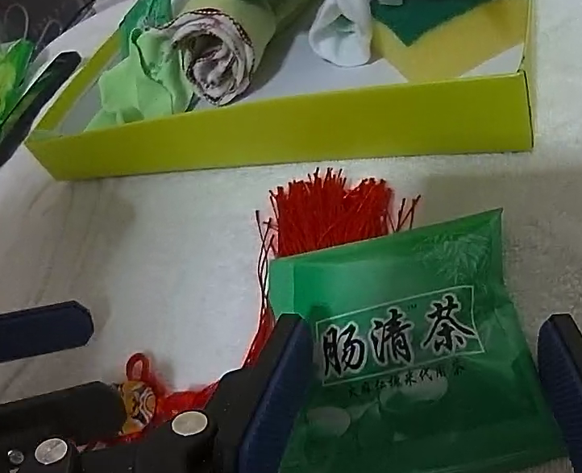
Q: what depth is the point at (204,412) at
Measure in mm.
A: 88
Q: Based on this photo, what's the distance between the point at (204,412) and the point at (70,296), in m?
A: 0.161
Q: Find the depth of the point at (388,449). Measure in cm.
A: 11.2
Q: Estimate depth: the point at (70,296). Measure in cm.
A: 22.1
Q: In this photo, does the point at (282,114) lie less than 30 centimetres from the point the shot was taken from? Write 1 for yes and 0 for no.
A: 1
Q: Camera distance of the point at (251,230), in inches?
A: 7.4
